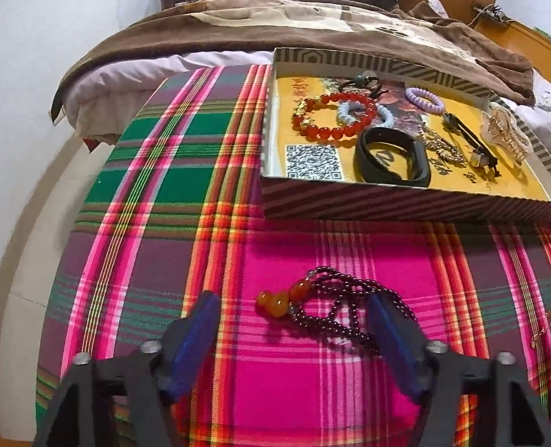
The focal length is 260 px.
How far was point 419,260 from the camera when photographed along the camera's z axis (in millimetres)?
135

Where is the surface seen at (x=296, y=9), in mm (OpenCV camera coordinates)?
(58, -792, 712)

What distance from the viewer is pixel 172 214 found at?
0.514ft

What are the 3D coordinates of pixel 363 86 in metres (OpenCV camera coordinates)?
(0.099, -0.160, 0.258)

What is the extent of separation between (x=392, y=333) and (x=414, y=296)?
2.10 inches

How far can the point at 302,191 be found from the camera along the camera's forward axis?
130mm

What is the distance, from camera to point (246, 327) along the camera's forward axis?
116 millimetres

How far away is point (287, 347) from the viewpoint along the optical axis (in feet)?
0.362

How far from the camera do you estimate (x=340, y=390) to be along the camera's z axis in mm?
97

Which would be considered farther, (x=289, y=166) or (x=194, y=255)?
(x=289, y=166)

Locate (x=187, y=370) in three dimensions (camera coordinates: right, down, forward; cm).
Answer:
(-3.0, 4.9, 7.3)

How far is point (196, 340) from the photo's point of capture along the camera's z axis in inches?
3.34

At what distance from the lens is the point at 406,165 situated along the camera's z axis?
0.177m

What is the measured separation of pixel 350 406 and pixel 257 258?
9.0 centimetres

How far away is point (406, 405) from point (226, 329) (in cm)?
9.6

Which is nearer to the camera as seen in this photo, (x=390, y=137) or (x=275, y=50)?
(x=390, y=137)

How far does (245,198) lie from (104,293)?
0.350ft

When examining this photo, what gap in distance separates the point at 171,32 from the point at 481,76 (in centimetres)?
96.6

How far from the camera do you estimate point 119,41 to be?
17.19 inches

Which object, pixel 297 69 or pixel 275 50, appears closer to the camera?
pixel 275 50

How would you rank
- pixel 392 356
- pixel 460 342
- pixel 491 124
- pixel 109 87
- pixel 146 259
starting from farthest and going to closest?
pixel 109 87, pixel 491 124, pixel 146 259, pixel 460 342, pixel 392 356

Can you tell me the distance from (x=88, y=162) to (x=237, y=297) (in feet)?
4.185

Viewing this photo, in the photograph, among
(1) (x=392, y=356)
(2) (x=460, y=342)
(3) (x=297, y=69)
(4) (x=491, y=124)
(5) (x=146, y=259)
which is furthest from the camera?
(3) (x=297, y=69)
